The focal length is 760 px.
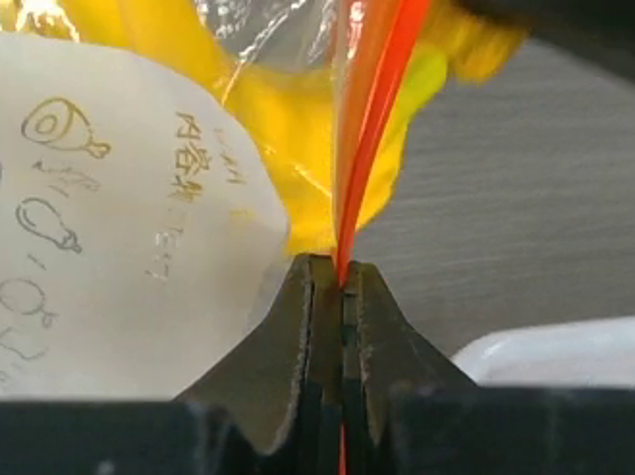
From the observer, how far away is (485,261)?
0.420 meters

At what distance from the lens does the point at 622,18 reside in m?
0.154

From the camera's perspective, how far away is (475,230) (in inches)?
16.56

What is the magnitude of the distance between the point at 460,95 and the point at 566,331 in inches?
6.45

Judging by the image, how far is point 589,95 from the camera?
1.458ft

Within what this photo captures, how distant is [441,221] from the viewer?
0.417 meters

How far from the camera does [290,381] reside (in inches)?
3.60

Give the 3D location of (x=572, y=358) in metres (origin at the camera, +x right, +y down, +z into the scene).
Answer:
(0.107, 0.050, 0.315)

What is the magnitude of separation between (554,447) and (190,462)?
1.7cm

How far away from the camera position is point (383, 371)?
0.306ft

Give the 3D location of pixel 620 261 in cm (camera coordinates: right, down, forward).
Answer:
(17.8, 1.4, 43.7)

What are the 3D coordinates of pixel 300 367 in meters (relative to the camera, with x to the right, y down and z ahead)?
(-0.002, 0.016, 0.096)

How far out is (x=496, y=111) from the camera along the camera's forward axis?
431 millimetres

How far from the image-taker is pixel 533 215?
429 mm

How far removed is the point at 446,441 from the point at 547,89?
17.04 inches
